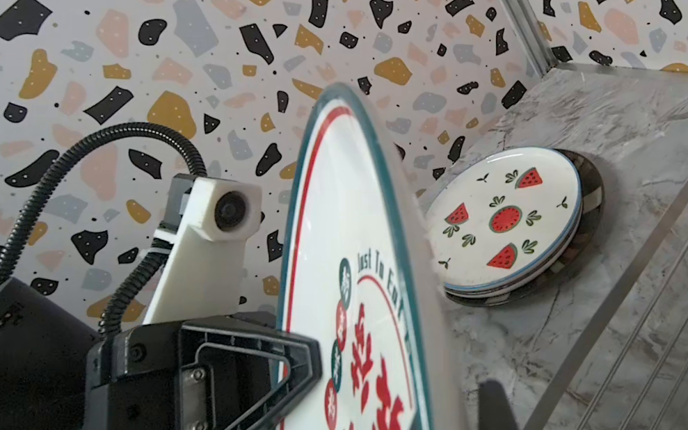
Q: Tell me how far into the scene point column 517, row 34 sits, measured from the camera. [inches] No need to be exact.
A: 31 in.
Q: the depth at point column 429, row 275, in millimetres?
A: 79 mm.
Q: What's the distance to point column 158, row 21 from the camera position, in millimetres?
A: 673 mm.
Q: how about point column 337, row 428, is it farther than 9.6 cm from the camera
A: Yes.
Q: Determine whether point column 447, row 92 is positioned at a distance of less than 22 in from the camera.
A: No.
